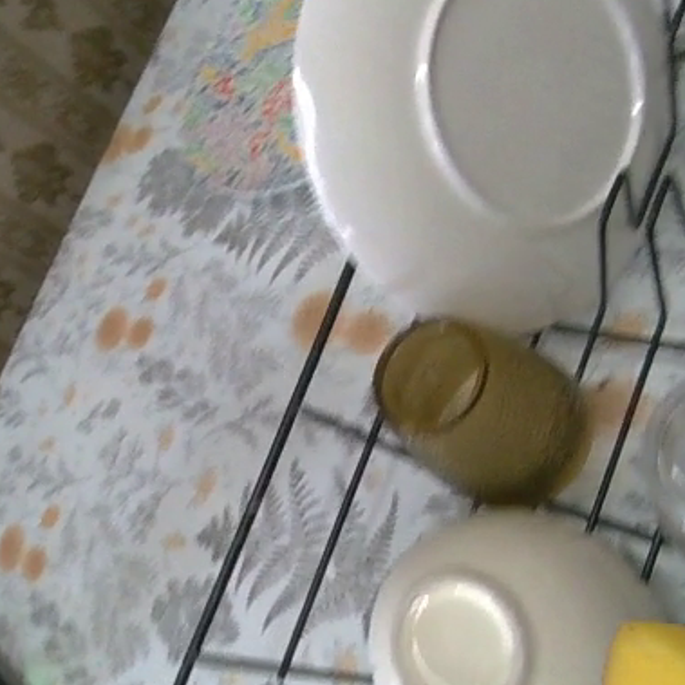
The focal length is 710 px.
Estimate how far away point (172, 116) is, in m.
0.651
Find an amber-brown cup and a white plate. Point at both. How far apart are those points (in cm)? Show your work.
Amber-brown cup: pixel (479, 405), depth ≈ 25.3 cm
White plate: pixel (479, 94), depth ≈ 27.6 cm
Offset across the image ≈ 12.2 cm
Depth offset = 27.6 − 25.3 = 2.3 cm
Distance = √(offset across the image² + depth offset²) = √(12.2² + 2.3²) = 12.4 cm
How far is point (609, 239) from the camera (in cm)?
31.0
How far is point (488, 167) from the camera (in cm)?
27.8
